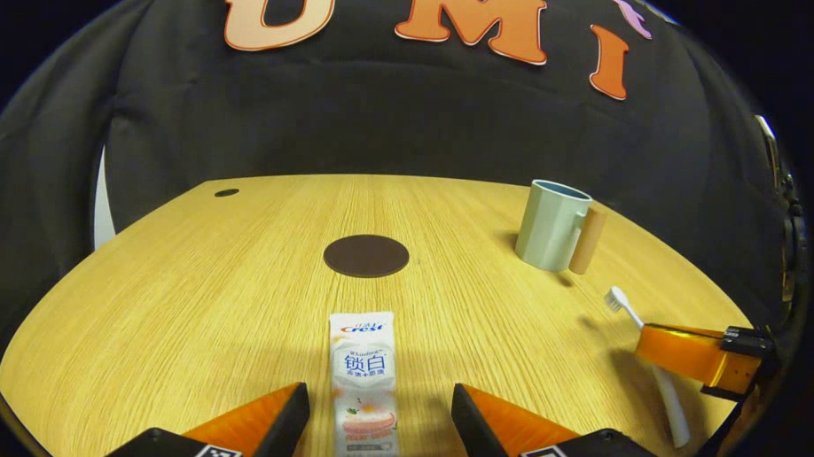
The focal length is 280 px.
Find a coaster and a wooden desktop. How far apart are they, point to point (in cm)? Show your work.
Coaster: at (364, 255), depth ≈ 33.2 cm
Wooden desktop: at (186, 313), depth ≈ 22.0 cm
Gap in the image plane ≈ 17.7 cm
Depth gap = 33.2 - 22.0 = 11.2 cm
Distance = sqrt(gap in the image plane^2 + depth gap^2) = sqrt(17.7^2 + 11.2^2) = 20.9 cm
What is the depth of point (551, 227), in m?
0.296
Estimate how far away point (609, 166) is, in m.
0.636
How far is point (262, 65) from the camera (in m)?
0.451
